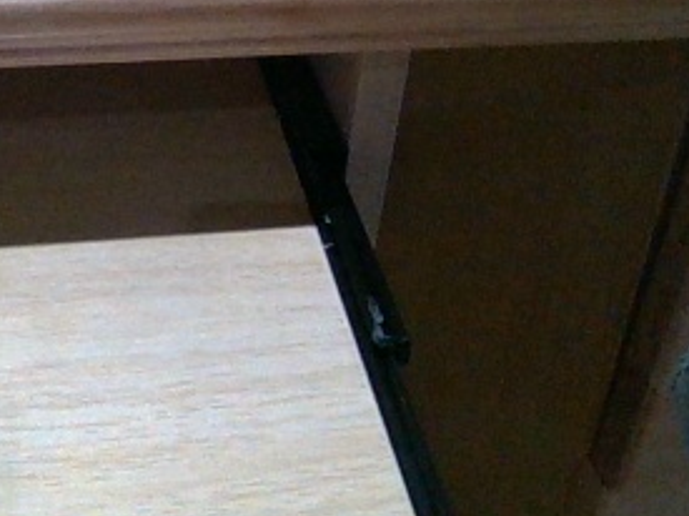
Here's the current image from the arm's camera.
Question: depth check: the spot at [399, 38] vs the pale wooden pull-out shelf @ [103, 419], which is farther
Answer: spot at [399, 38]

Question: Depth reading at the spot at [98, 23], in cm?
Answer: 23.6

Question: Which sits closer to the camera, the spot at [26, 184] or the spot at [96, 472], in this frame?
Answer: spot at [96, 472]

